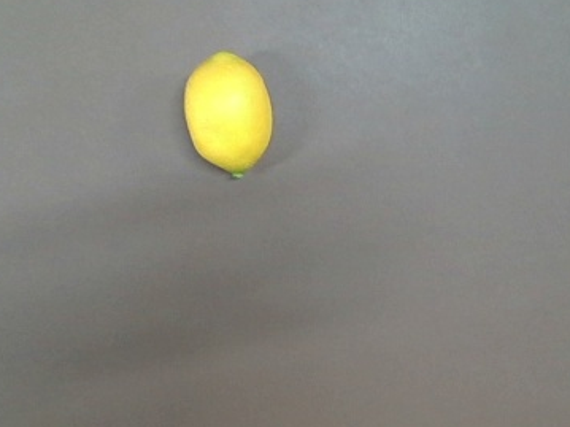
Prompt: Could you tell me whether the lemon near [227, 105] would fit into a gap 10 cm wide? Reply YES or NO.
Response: YES

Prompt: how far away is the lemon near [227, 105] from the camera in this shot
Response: 0.437 m

